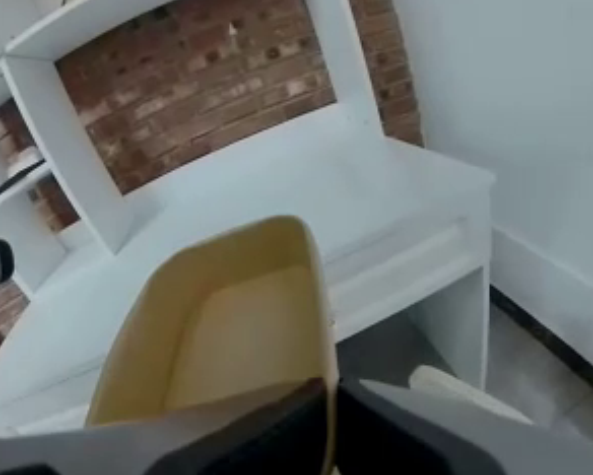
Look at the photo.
Quick one: depth of the point at (443,415)? No need to be exact. Reply in plain English.
Somewhere near 7 cm.
how far apart the point at (90,299) and the tan container @ (218,323)
No need to be exact. Reply in plain English.
Best guess: 51 cm.
how far away is the point at (232,370) from the camera in this shot
No need to be exact. Reply in plain English.
Somewhere near 17 cm.
